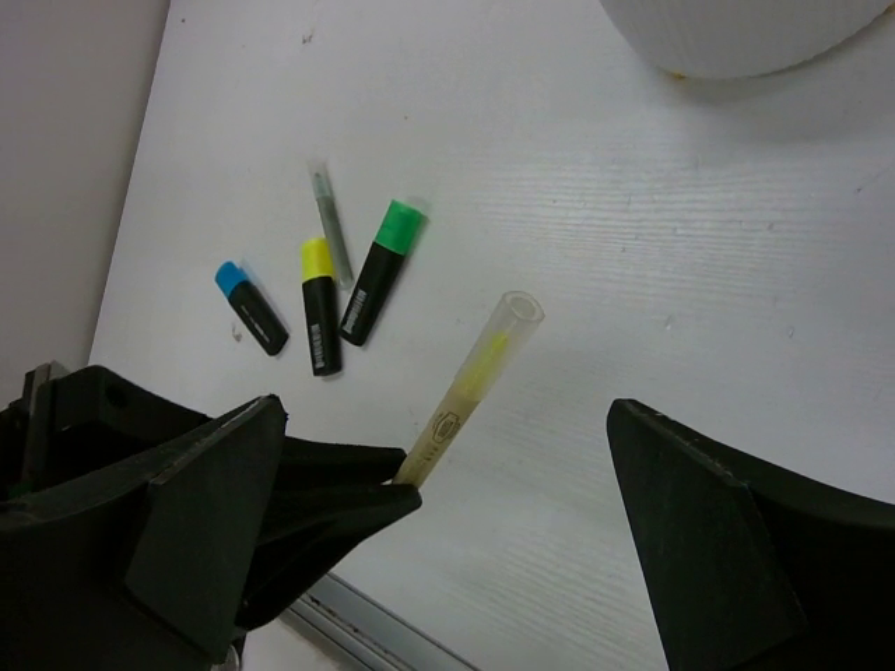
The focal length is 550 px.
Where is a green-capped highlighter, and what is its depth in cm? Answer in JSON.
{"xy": [402, 222], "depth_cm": 37.6}
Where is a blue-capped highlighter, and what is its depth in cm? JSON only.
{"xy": [256, 313], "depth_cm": 45.7}
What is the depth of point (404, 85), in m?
0.41
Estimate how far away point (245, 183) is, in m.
0.52
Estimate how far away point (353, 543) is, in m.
0.21
